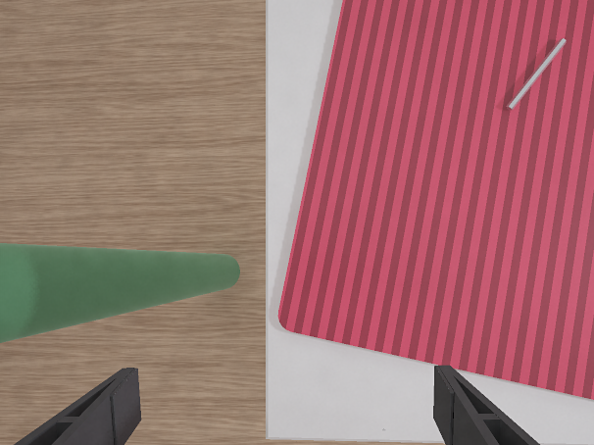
Going 19 centimeters along the direction the fingers point: short of pixel (414, 185) still?
No.
Going 30 centimeters along the direction the fingers point: short of the driver bit @ (536, 74) still?
No.
Going 4.3 centimeters along the direction the fingers point: short of pixel (408, 328) still?
Yes.
Going 40 centimeters along the direction the fingers point: short of pixel (339, 28) still?
No.
Estimate how far the driver bit @ (536, 74) sits to the left or right of the gripper tips. Report lengths in centimeters.
13.5 centimeters right to line up with the driver bit @ (536, 74).
